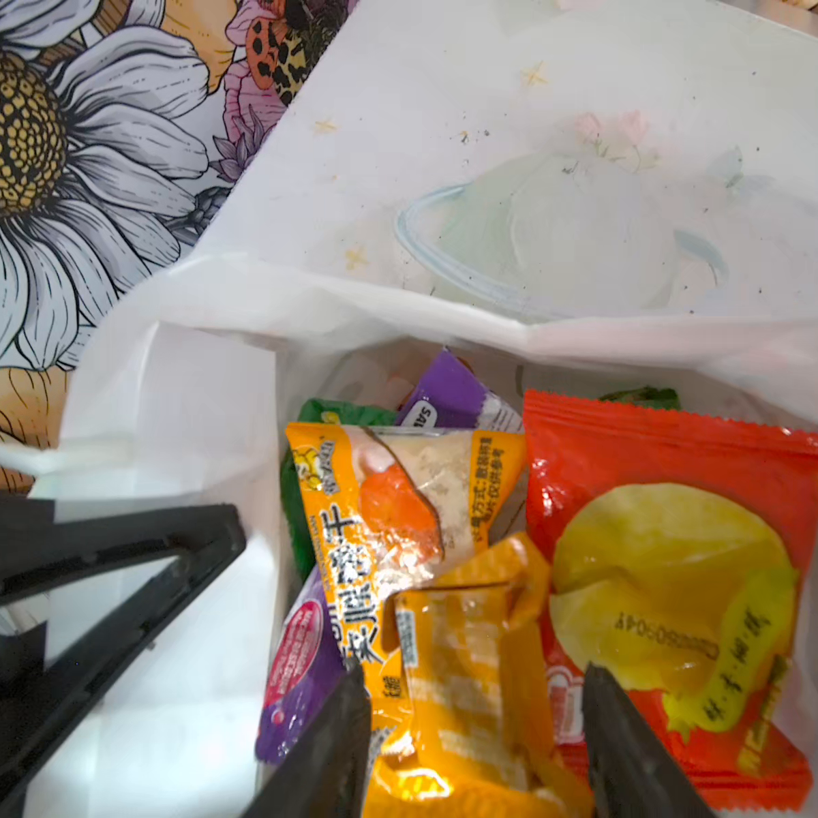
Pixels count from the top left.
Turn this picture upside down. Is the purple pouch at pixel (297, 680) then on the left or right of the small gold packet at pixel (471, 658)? Right
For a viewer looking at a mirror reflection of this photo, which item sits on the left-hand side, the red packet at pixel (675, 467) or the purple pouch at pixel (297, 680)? The red packet
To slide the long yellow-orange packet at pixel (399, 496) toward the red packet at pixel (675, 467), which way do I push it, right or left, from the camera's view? Right
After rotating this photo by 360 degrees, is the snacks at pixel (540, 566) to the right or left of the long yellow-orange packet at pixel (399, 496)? Right
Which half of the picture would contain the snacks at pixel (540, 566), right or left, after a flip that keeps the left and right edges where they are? Right
